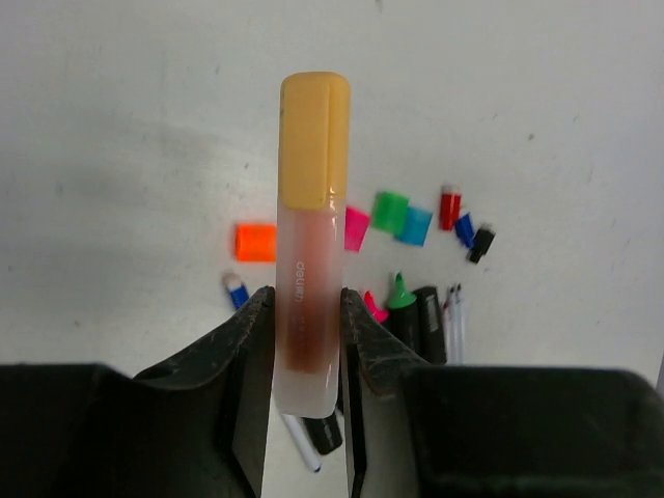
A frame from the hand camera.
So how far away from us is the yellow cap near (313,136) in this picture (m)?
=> 0.129 m.
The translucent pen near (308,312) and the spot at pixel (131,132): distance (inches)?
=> 7.2 in.
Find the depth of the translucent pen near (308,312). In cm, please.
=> 13.6 cm.
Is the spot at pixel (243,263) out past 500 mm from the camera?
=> No.
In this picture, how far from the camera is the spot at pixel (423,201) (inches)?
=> 14.0 in.
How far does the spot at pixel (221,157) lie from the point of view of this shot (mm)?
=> 273 mm.
